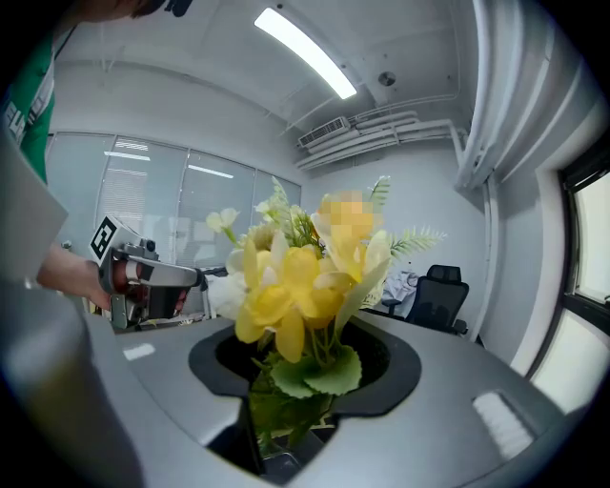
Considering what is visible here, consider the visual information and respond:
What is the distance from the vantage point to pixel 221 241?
6.383ft

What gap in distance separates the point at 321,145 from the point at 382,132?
1017 mm

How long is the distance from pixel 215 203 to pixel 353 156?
2.527m

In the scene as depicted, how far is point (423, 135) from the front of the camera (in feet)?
4.469

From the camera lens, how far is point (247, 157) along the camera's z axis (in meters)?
2.105

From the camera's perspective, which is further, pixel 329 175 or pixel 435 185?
pixel 329 175

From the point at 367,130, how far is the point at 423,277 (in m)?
2.109

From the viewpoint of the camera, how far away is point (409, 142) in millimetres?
1752

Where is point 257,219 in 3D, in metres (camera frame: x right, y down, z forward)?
(-0.796, -0.321, 2.355)

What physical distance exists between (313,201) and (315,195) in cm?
13.4

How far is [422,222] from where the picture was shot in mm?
1647

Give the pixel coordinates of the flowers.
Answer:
(302, 276)

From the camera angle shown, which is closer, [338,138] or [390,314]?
[390,314]

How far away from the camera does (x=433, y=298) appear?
1039mm

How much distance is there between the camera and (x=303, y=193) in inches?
120.82

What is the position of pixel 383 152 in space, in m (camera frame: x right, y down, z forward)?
(1.339, -1.480, 2.068)

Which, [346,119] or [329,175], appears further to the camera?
[329,175]

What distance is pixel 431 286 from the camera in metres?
1.116
